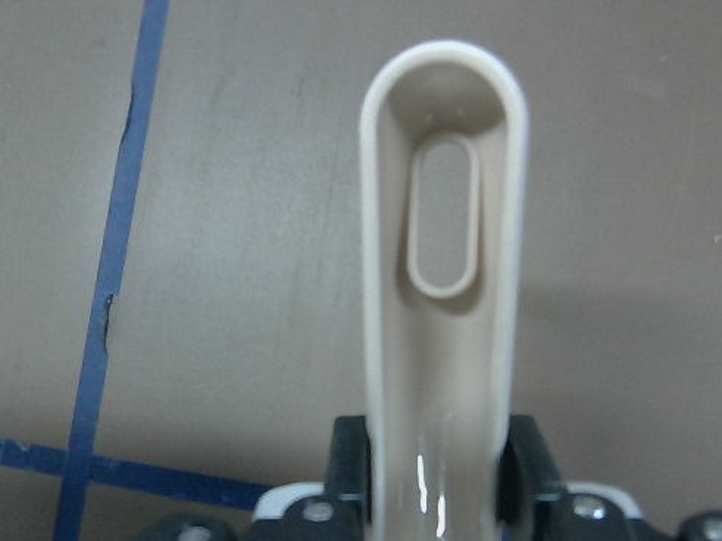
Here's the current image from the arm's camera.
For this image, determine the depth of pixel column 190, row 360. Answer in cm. The depth is 24.5 centimetres.
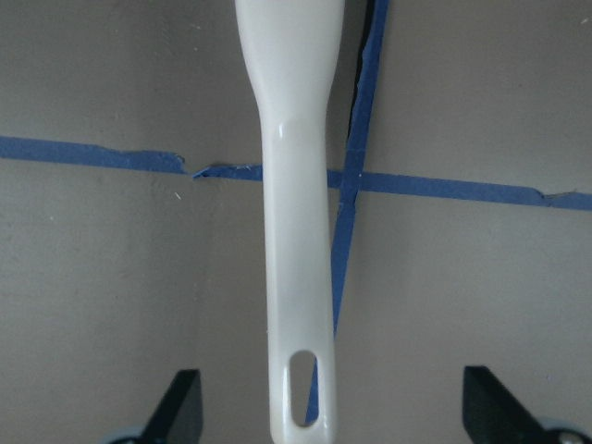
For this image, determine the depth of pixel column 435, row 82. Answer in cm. The depth is 20.9 centimetres.
